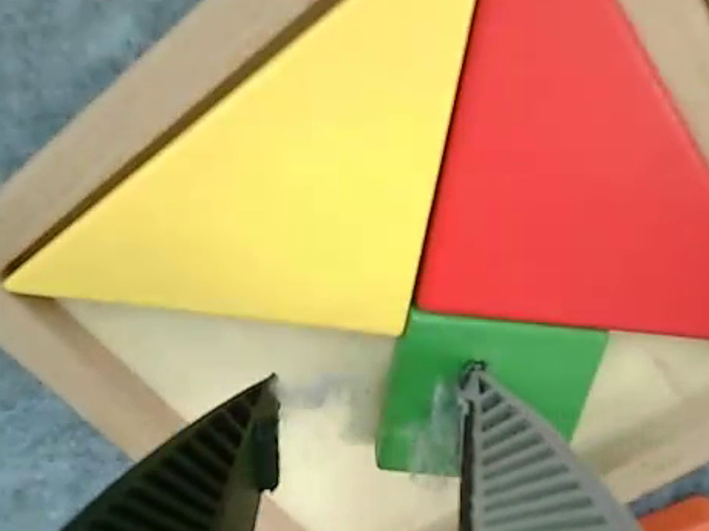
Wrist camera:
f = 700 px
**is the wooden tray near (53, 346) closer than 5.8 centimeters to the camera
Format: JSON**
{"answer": false}

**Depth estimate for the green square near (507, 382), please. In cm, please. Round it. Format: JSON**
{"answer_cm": 12}

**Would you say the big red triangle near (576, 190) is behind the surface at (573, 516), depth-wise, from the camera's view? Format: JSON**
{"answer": true}

